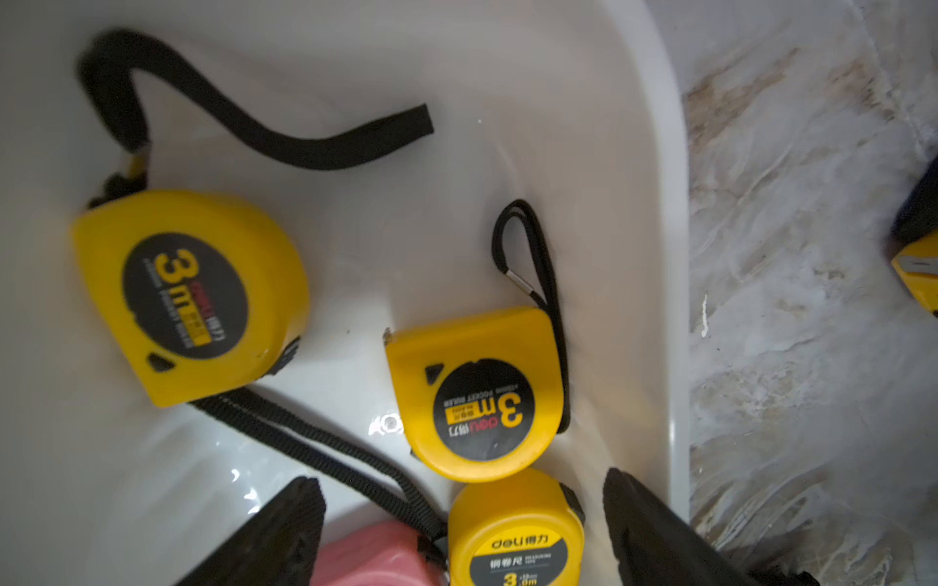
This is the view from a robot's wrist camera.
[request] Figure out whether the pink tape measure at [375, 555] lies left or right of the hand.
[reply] left
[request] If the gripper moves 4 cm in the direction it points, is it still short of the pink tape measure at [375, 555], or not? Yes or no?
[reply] no
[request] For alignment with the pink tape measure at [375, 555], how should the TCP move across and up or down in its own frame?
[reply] left 3.7 cm and down 6.0 cm
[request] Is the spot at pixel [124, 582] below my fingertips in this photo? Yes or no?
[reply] yes
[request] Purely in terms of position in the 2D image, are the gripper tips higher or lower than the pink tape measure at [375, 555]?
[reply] higher
